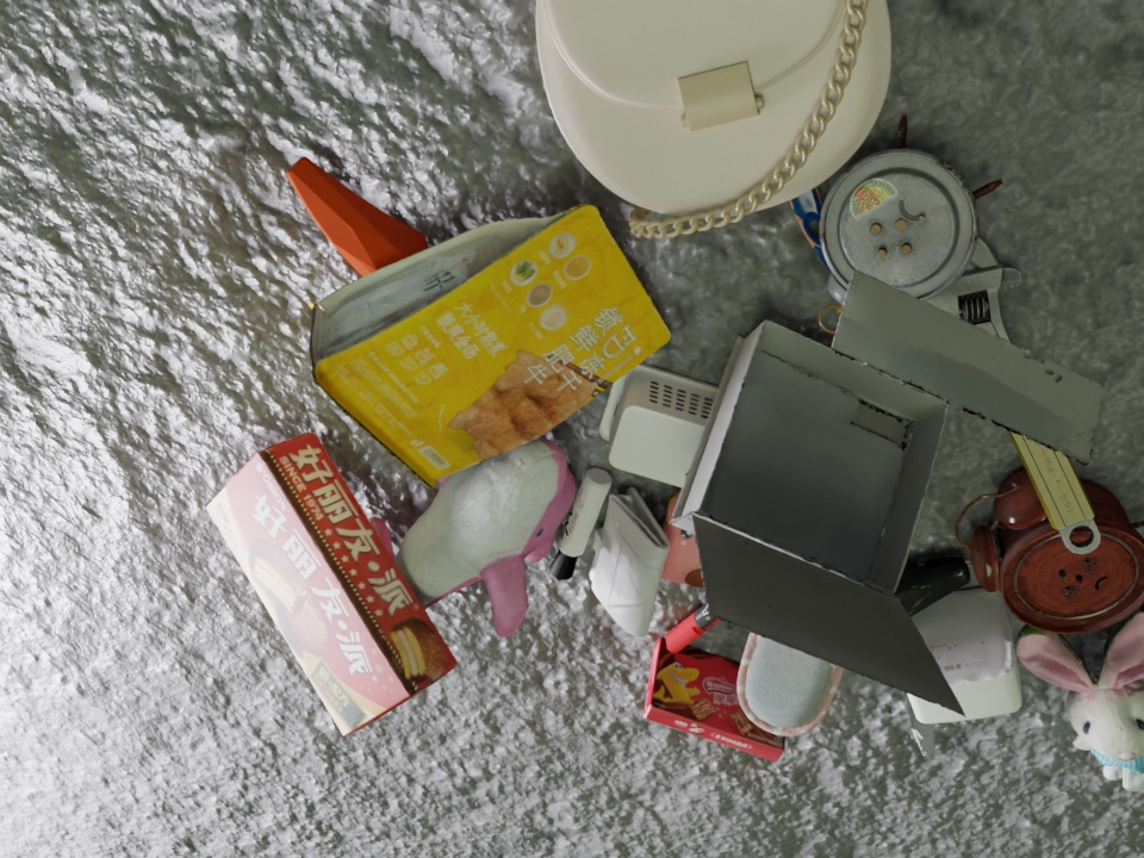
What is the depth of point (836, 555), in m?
0.646
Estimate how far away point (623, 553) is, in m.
0.926
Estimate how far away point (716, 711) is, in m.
1.012
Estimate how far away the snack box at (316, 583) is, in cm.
92.5
